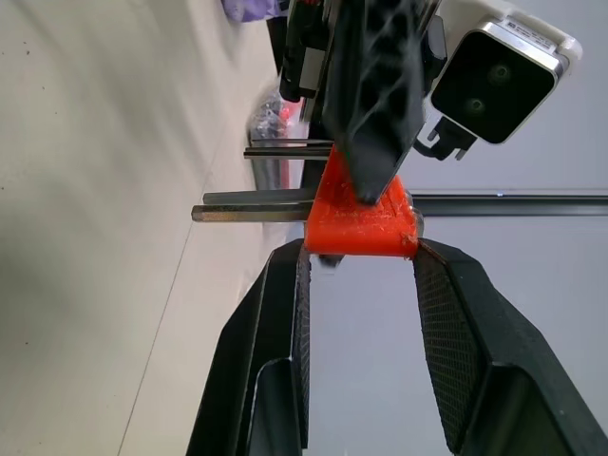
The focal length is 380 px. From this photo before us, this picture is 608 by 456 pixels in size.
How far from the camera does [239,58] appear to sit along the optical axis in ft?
1.568

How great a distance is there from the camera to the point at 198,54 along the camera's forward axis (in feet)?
1.149

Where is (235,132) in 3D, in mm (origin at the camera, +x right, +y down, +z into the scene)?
(-80, -119, 470)

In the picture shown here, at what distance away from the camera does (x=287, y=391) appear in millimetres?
62

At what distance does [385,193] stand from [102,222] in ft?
0.591

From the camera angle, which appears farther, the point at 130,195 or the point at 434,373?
the point at 130,195

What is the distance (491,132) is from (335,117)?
0.347 feet

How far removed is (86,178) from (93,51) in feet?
0.224

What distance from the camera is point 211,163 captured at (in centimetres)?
39.1

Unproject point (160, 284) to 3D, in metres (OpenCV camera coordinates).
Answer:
(-0.106, 0.043, 0.284)

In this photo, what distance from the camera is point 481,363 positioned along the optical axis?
59 mm

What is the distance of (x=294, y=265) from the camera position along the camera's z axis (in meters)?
0.082

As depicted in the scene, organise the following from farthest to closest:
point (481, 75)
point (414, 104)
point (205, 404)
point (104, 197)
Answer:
1. point (104, 197)
2. point (481, 75)
3. point (414, 104)
4. point (205, 404)

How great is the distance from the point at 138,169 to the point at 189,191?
87 millimetres

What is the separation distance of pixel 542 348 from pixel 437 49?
4.79 inches

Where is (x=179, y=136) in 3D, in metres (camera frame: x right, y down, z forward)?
(-0.101, -0.077, 0.313)

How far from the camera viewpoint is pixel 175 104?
306mm

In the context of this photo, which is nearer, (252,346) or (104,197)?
(252,346)

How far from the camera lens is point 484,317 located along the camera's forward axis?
0.064m

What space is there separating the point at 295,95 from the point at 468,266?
10.5 cm

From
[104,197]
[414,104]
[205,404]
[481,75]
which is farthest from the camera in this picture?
[104,197]

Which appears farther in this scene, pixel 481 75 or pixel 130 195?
pixel 130 195

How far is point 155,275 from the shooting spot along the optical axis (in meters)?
0.278
